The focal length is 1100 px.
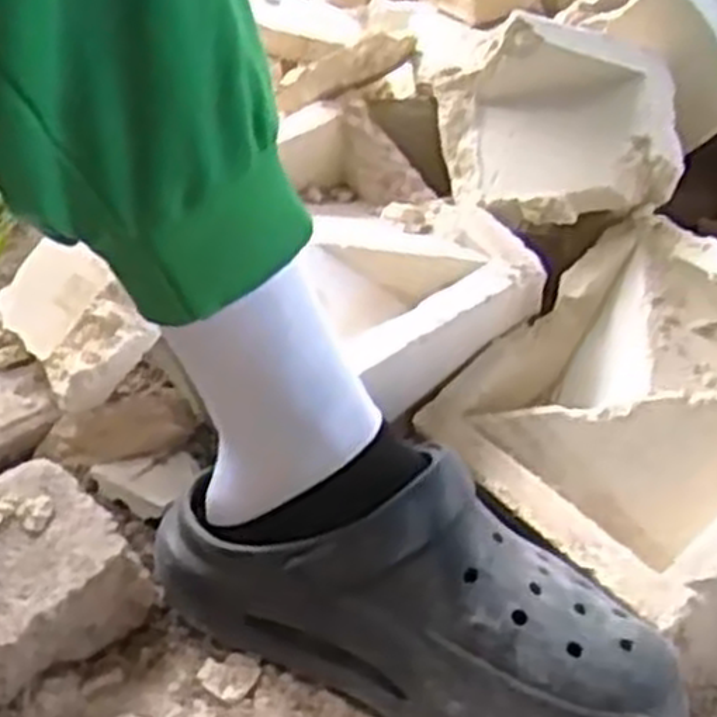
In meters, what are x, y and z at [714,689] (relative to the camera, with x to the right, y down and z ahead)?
(0.187, 0.174, 0.582)

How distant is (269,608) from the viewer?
535 millimetres

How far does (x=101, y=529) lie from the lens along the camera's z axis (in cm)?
56.3

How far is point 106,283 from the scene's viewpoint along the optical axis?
620 mm

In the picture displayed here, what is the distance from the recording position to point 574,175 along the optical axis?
65.5cm

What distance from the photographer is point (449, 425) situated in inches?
25.38

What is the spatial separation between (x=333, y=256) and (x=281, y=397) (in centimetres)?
17.6

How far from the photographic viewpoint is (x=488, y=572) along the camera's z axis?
501 mm

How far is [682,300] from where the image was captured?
63.7 cm

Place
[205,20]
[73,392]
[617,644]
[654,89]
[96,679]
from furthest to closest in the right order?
1. [654,89]
2. [73,392]
3. [96,679]
4. [617,644]
5. [205,20]

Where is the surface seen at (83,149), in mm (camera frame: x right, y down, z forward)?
(-102, -78, 406)

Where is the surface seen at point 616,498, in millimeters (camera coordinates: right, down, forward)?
(141, 77, 605)

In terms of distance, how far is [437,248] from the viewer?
0.67 metres

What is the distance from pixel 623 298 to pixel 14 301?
35.7 cm

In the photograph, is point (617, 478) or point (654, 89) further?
point (654, 89)

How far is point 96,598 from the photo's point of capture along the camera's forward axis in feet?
1.79

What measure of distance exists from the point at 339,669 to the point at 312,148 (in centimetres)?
37.1

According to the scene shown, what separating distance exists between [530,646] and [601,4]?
48.5cm

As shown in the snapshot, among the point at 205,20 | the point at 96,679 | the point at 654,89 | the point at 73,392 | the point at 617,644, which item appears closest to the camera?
the point at 205,20

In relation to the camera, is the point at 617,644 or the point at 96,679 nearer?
the point at 617,644

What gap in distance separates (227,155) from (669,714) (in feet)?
1.00

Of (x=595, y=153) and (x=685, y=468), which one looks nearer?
(x=685, y=468)

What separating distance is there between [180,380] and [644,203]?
12.23 inches
